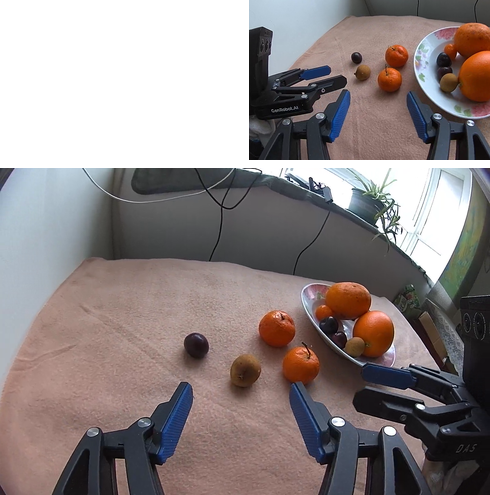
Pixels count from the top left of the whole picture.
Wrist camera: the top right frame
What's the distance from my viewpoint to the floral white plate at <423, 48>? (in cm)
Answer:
Looking through the camera, the floral white plate at <423, 48> is about 19.1 cm away.
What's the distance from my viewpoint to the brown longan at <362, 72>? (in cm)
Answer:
Looking through the camera, the brown longan at <362, 72> is about 20.9 cm away.
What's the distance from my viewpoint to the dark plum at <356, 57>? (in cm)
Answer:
Looking through the camera, the dark plum at <356, 57> is about 25.2 cm away.
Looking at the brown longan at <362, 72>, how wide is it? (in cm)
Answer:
For the brown longan at <362, 72>, the width is 2.6 cm.
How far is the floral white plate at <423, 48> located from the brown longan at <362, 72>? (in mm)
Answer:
Going straight from the floral white plate at <423, 48> to the brown longan at <362, 72> covers 112 mm.
